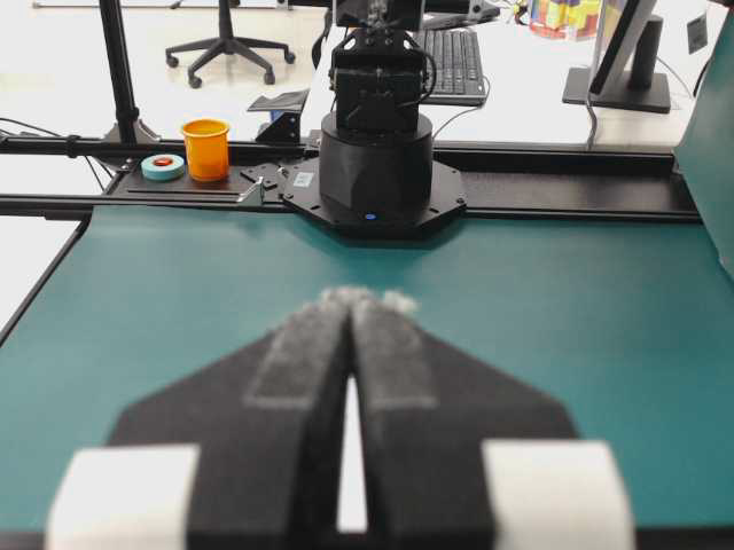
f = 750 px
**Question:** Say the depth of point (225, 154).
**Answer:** 35.0 inches from the camera.

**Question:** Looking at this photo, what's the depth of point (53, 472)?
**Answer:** Roughly 19.5 inches.

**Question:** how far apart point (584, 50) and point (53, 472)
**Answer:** Straight line: 51.9 inches.

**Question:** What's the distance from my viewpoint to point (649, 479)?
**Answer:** Its depth is about 19.8 inches.

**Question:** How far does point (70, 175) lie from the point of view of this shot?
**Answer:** Maybe 35.5 inches.

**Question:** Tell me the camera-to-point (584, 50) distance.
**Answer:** It's roughly 58.2 inches from the lens.

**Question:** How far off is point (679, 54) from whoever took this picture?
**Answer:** Somewhere near 58.1 inches.

